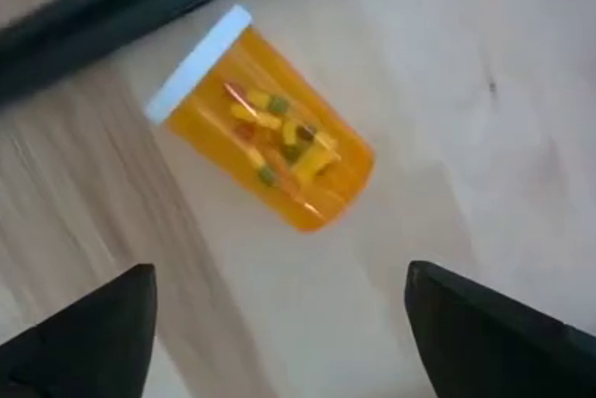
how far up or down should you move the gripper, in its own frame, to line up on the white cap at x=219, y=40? 4.9 centimetres up.
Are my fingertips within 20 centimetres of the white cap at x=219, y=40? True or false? True.
